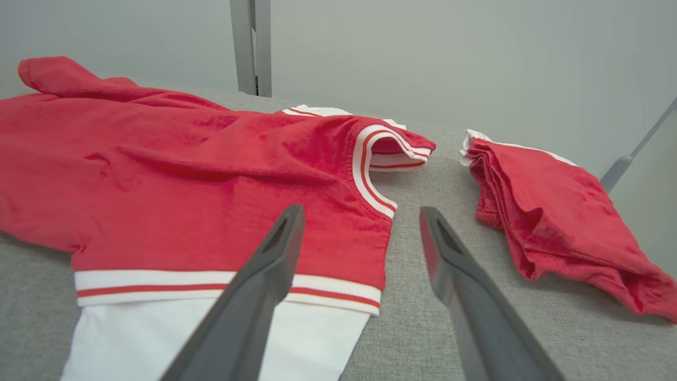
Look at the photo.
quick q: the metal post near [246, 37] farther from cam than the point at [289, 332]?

yes

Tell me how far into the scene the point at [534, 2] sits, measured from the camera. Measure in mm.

544

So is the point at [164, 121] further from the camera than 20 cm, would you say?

yes

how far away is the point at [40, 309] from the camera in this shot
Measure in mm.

154

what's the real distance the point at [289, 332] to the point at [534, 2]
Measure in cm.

71.6

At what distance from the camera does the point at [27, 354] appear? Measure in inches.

5.5

